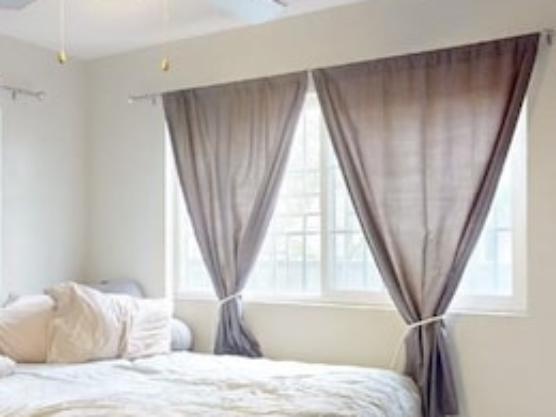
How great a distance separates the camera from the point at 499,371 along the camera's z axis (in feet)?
9.58

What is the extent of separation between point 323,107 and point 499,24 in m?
0.85

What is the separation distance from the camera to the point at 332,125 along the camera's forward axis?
3.25 meters

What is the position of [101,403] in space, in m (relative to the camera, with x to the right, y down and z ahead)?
(-0.66, 0.73, 2.29)

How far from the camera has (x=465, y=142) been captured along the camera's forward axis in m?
2.99

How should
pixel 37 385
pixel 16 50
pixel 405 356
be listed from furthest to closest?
pixel 16 50, pixel 405 356, pixel 37 385

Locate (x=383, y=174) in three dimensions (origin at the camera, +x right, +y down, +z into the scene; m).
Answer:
(0.49, -0.15, 3.14)

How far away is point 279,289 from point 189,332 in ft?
1.97

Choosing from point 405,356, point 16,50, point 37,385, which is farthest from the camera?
point 16,50

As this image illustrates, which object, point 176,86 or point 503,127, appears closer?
point 503,127

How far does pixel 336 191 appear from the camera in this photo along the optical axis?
342 centimetres

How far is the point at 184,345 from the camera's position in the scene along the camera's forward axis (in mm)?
3588

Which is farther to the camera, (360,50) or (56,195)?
(56,195)

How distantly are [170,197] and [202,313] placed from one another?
29.1 inches

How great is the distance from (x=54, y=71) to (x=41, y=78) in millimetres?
123

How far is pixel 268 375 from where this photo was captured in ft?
9.23

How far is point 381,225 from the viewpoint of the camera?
311 cm

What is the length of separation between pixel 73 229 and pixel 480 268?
248 centimetres

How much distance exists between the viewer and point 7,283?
142 inches

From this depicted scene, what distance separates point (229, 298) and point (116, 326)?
0.63 meters

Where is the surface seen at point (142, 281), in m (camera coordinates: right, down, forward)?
(-0.86, 0.46, 3.92)

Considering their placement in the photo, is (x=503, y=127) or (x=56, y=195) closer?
(x=503, y=127)

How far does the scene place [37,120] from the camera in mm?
3844
